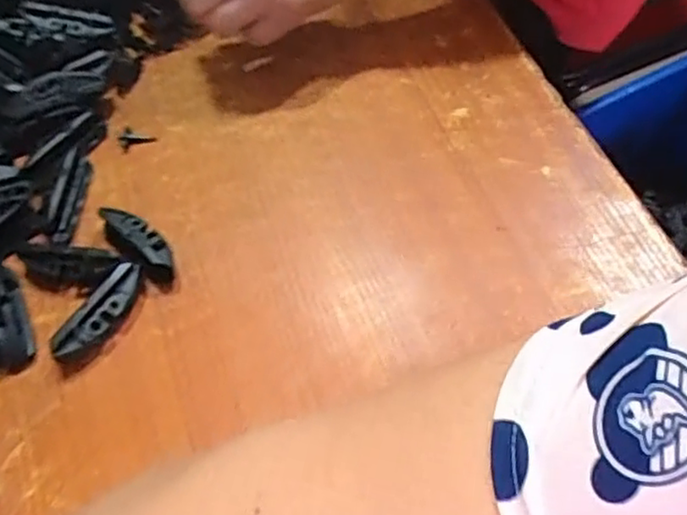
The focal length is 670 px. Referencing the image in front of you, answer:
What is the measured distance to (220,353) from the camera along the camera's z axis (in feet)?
1.34

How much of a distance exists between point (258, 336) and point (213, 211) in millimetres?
103

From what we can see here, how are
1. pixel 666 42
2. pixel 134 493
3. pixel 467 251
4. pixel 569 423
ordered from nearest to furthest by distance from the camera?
pixel 569 423 < pixel 134 493 < pixel 467 251 < pixel 666 42

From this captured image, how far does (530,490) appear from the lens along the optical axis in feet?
0.57

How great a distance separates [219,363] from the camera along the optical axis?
0.41 m

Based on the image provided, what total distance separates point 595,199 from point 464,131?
10.2 cm

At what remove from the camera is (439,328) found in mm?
402

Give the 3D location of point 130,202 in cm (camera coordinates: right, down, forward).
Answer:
(-14.6, -3.8, 47.3)

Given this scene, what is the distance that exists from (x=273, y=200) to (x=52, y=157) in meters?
0.15

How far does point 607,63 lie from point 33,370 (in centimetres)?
76.6

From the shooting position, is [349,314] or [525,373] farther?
[349,314]

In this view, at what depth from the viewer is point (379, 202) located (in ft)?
1.48

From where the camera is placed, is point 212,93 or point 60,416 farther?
point 212,93

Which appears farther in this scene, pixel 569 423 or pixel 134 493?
pixel 134 493

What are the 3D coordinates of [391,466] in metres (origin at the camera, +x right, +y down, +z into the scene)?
(0.014, 0.060, 0.195)

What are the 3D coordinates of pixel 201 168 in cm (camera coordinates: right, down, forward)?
(-10.0, -6.3, 48.0)

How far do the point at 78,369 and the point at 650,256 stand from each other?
35.3 centimetres

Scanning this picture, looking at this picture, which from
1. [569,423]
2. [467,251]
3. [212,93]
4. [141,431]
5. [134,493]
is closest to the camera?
[569,423]

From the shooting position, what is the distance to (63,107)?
0.49 m

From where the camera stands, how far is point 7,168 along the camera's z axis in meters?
0.48

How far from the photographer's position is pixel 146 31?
546 millimetres

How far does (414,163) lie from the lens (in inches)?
18.35

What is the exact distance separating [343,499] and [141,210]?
320 mm
